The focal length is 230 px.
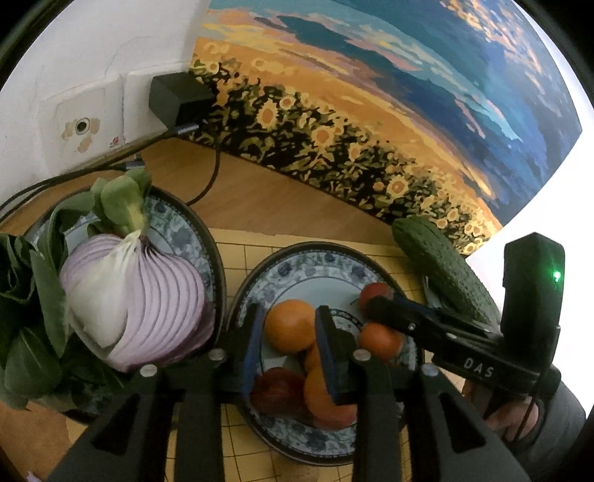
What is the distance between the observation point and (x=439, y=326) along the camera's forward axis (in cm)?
11.5

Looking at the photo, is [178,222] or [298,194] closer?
[178,222]

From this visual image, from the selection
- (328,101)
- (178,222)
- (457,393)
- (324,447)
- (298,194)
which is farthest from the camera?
(298,194)

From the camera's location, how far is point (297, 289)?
172mm

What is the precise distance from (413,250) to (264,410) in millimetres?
202

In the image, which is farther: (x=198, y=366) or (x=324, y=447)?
(x=324, y=447)

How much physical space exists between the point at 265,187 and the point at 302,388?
197 mm

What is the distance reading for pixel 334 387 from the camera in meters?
0.07

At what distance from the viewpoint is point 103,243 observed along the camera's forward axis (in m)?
0.09

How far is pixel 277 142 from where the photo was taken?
22.9 centimetres

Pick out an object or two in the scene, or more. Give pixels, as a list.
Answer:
- orange [327,397]

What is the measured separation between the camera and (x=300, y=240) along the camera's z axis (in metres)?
0.21

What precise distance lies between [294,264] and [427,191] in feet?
0.67

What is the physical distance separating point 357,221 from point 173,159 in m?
0.23

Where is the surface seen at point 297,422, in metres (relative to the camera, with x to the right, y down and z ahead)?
(0.006, 0.108, 0.117)

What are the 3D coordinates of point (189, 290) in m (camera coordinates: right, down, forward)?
(-0.045, 0.017, 0.098)

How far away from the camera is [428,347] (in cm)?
11.2

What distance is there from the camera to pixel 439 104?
0.510 feet
